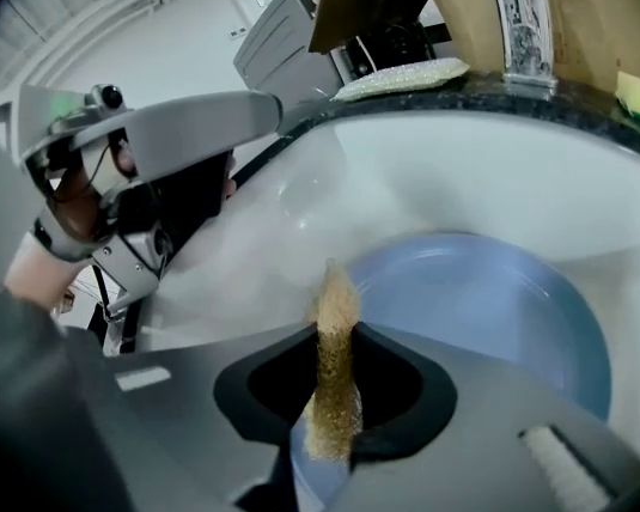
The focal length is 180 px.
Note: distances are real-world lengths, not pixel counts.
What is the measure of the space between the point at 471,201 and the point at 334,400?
0.643 feet

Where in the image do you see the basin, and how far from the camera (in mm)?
[493,320], 117 mm

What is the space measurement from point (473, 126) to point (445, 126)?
23 mm

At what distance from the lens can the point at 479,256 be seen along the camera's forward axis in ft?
0.452

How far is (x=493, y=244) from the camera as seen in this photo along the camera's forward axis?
5.12 inches

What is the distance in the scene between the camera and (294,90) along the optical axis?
0.437 metres

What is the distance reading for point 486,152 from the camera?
9.1 cm

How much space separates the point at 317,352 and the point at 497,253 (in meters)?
0.180

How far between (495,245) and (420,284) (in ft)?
0.283

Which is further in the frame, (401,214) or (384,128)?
(401,214)

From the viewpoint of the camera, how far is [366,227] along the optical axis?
0.747 feet

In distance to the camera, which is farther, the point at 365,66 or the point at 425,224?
the point at 365,66

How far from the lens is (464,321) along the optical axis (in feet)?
0.430

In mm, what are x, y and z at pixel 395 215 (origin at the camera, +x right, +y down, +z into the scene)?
(97, -51, 216)

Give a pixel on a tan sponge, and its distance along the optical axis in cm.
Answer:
(335, 367), 9.6 cm

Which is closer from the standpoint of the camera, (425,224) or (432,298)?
(432,298)

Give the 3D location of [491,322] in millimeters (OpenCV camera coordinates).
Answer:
(149, 65, 117)

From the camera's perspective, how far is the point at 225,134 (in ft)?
0.225

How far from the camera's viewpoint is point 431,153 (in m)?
0.131
